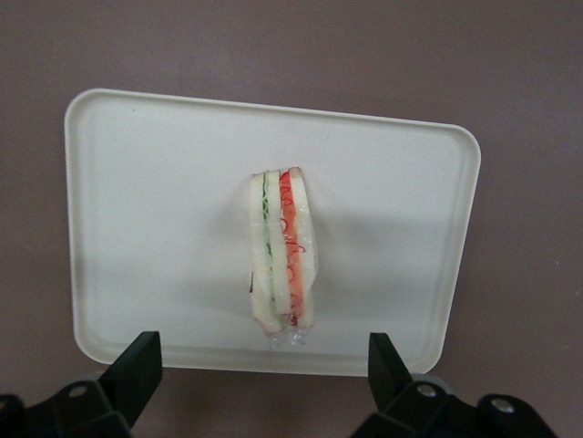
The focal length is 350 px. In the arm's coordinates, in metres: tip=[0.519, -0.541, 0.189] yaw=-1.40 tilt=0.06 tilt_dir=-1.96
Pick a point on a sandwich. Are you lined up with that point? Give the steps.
Sandwich: pixel (282, 255)
Where the gripper would land: (269, 261)
Gap right in the picture ≈ 0.011 m
Gap up in the picture ≈ 0.004 m
Picture right, in the arm's axes = (cos(yaw), sin(yaw)) = (cos(-1.40), sin(-1.40)) = (0.170, -0.985)
Picture up, in the arm's axes = (-sin(yaw), cos(yaw)) = (0.985, 0.170)
Move = gap right × picture right + gap up × picture up = 0.011 × (0.170, -0.985) + 0.004 × (0.985, 0.170) = (0.006, -0.010) m
Target = tip + move = (0.519, -0.541) + (0.006, -0.010) = (0.525, -0.551) m
Length of the move = √(0.006² + (-0.010)²) = 0.012 m
Lined up (within 0.02 m)? 0.012 < 0.02, so yes
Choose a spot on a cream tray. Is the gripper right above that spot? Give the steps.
Cream tray: pixel (156, 228)
Where the gripper would land: (269, 261)
Gap right in the picture ≈ -0.109 m
Gap up in the picture ≈ 0.014 m
Picture right, in the arm's axes = (cos(yaw), sin(yaw)) = (cos(-1.40), sin(-1.40)) = (0.170, -0.985)
Picture up, in the arm's axes = (-sin(yaw), cos(yaw)) = (0.985, 0.170)
Move = gap right × picture right + gap up × picture up = -0.109 × (0.170, -0.985) + 0.014 × (0.985, 0.170) = (-0.005, 0.110) m
Target = tip + move = (0.519, -0.541) + (-0.005, 0.110) = (0.514, -0.431) m
Length of the move = √((-0.005)² + 0.110²) = 0.110 m
Lined up (within 0.02 m)? 0.110 ≥ 0.02, so no
